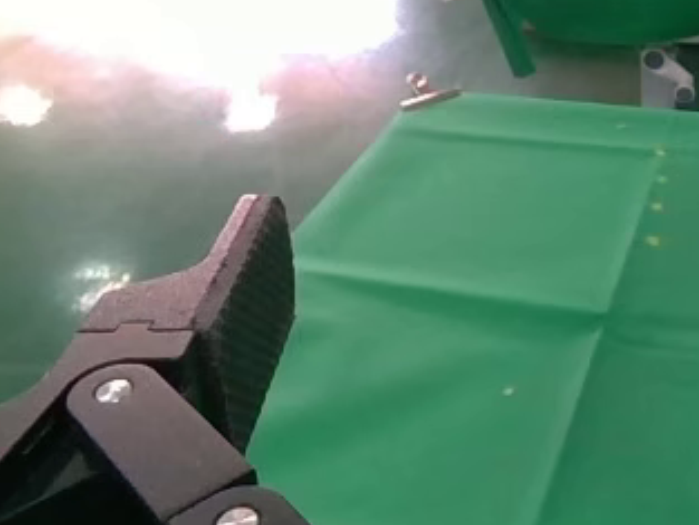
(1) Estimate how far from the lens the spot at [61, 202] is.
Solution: 212cm
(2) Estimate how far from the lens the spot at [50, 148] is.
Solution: 230cm
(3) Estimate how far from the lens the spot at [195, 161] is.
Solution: 218cm
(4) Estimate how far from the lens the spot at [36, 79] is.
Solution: 257cm
